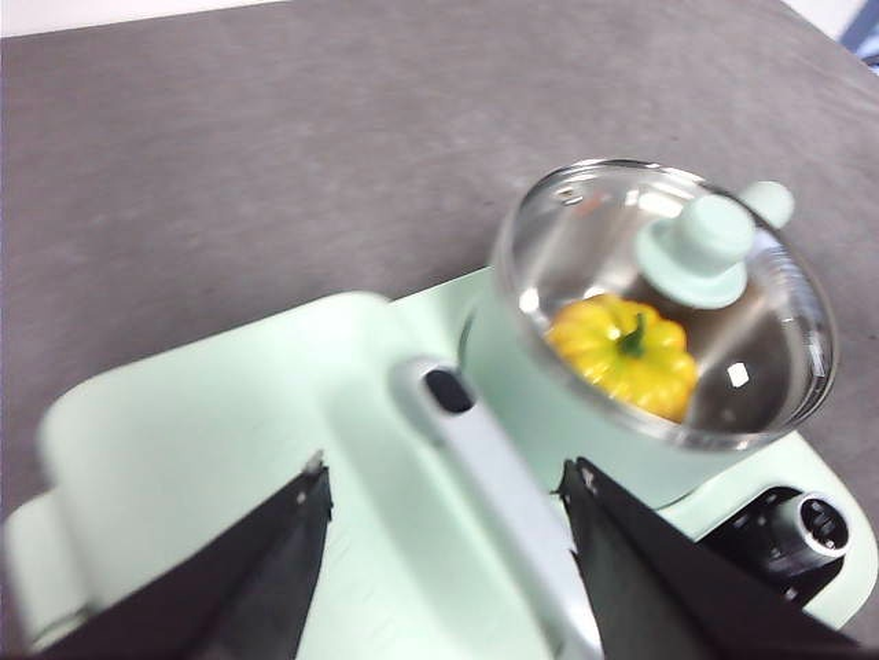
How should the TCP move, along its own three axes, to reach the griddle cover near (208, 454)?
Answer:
10.0 cm left / 6.6 cm down / 11.7 cm forward
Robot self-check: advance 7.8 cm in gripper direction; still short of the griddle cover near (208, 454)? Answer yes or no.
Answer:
Yes
